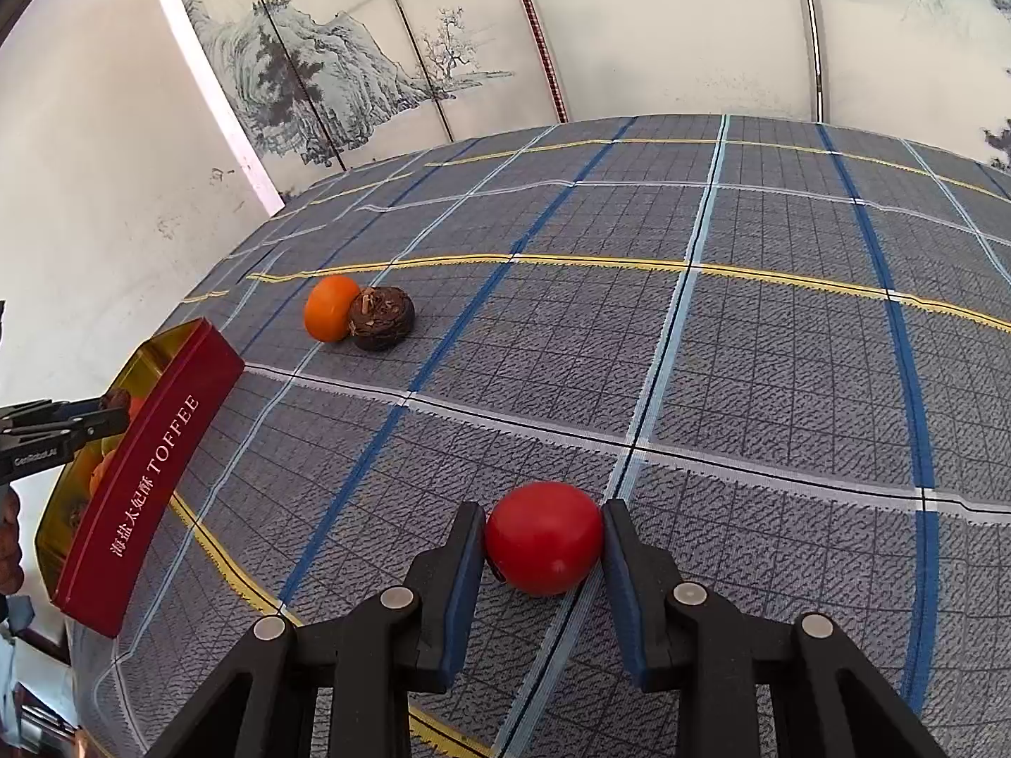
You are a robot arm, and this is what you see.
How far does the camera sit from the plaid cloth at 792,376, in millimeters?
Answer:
143 millimeters.
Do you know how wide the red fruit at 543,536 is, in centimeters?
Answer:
3.1 centimeters.
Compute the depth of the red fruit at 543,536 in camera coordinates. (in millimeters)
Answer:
102 millimeters.
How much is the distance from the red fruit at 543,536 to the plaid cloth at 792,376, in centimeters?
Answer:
11.0 centimeters.
